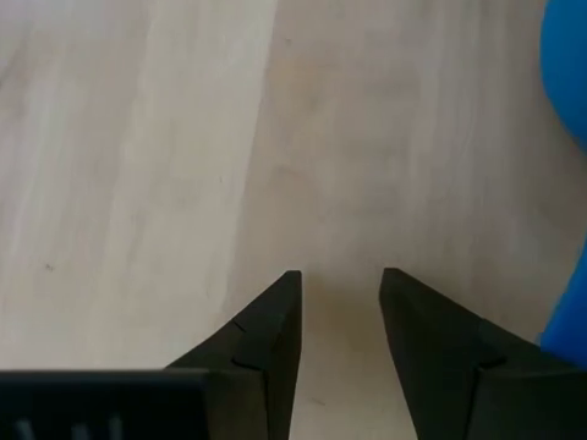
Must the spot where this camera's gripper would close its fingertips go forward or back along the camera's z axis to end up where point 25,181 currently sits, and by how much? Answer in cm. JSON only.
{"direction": "forward", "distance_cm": 2.5}

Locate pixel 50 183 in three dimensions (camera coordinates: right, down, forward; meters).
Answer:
(-0.079, -0.012, 0.131)

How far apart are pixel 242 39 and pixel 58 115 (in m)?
0.07

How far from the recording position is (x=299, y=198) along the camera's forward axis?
0.358 feet

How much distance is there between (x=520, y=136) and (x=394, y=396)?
0.07 meters

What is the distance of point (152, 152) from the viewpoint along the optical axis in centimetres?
12.2

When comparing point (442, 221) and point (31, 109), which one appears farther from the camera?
point (31, 109)

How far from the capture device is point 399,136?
10.3 cm

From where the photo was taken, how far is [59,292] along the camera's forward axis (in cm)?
12.7

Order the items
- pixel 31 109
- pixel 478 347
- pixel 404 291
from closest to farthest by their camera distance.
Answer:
pixel 478 347 → pixel 404 291 → pixel 31 109

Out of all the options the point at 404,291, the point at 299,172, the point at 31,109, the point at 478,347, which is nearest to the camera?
the point at 478,347

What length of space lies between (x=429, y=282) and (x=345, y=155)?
4.0 centimetres

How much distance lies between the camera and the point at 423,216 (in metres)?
0.10

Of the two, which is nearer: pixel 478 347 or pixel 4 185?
pixel 478 347

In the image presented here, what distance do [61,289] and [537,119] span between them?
145mm

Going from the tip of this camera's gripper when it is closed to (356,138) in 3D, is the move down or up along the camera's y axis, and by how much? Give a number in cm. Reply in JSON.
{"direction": "up", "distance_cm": 4.2}

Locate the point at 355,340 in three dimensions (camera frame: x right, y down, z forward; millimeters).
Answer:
(16, 31, 102)

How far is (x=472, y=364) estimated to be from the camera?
5.9 cm

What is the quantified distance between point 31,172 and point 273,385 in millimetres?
117

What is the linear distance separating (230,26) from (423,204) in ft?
0.25

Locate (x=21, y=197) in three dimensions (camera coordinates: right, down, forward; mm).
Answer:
(-90, -7, 134)

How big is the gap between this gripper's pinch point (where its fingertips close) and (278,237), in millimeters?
24

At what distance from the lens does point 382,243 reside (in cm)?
10.2

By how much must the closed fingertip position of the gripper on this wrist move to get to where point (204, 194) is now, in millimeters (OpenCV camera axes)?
(-40, -27, 8)

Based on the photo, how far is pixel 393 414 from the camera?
9.9cm

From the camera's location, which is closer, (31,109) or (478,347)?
(478,347)

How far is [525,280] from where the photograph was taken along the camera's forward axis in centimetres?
9.3
